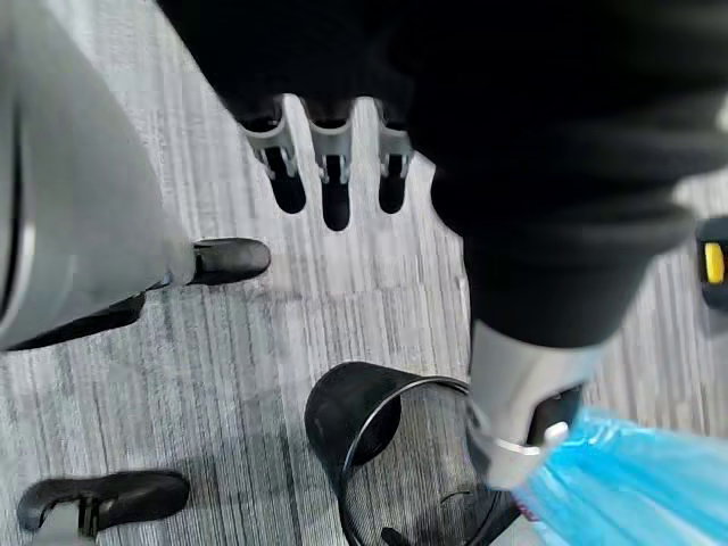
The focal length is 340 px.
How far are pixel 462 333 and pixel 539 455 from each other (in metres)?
0.649

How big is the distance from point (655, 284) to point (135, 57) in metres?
1.298

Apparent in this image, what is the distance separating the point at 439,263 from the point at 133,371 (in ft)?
1.749

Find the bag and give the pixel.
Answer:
[620, 484]

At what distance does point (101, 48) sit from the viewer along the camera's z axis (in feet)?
1.544

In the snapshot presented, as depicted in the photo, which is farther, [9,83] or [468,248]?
[9,83]

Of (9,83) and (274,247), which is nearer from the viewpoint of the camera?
(9,83)

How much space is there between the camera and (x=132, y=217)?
16.5 centimetres

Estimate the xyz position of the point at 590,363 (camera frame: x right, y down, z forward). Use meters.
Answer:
(0.041, 0.015, 0.065)

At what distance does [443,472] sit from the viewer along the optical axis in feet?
2.178

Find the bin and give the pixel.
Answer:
(364,433)

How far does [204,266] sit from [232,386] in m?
0.187

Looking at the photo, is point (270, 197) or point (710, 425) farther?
point (710, 425)

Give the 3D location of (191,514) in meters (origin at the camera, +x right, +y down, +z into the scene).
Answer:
(-0.261, 0.330, 0.490)

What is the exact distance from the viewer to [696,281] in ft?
3.600

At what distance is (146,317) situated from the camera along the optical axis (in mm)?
477

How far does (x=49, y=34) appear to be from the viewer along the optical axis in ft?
0.395

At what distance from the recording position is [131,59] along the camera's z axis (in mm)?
486

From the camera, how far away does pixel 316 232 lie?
1.916 ft
